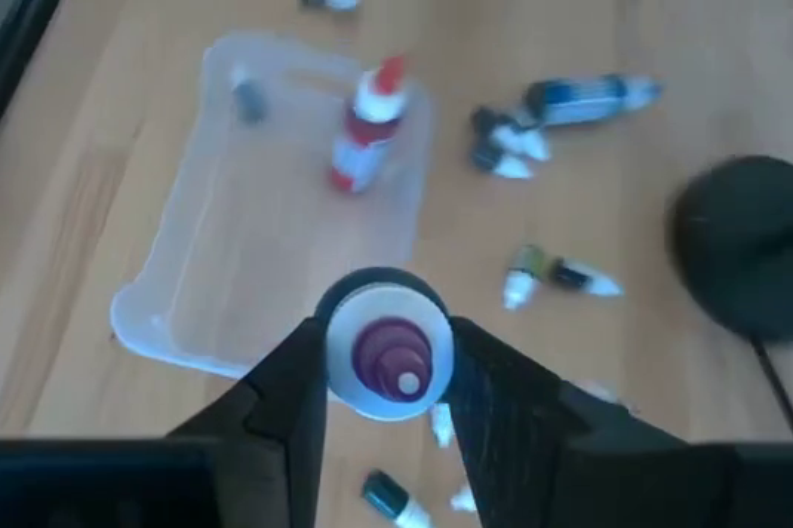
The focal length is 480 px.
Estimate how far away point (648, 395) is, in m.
0.339
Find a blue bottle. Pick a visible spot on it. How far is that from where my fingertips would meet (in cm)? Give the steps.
Where the fingertips would meet: at (376, 350), depth ≈ 10.9 cm
Blue bottle: at (561, 101), depth ≈ 37.1 cm
Forward = object depth − fingertip depth = 37.1 − 10.9 = 26.2 cm
Right of the fingertips ≈ 16.9 cm
Down from the fingertips ≈ -14.8 cm
Total distance = √(forward² + right² + down²) = √(26.2² + 16.9² + (-14.8)²) = 34.5 cm
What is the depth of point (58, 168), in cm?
32.8
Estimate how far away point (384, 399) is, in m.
0.096
